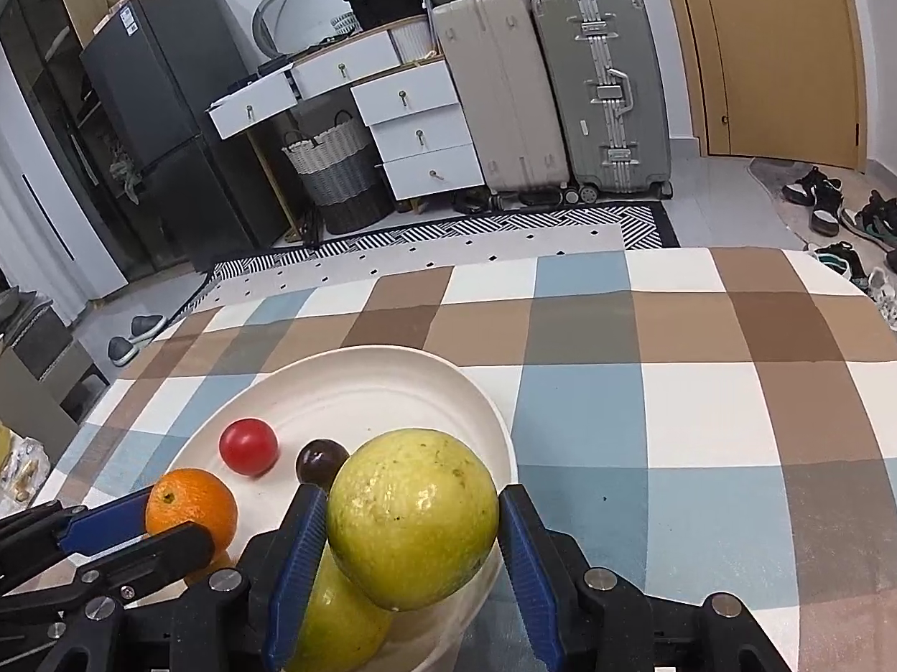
**Looking at this photo, what's the depth of the red tomato at 248,444?**
About 0.22 m

**The yellow-green round fruit at 411,509 is how far from the camera?**
About 0.10 m

**what depth is the white plate at 360,393 at**
About 0.25 m

**the yellow-green round fruit at 411,509 how wide**
About 0.05 m

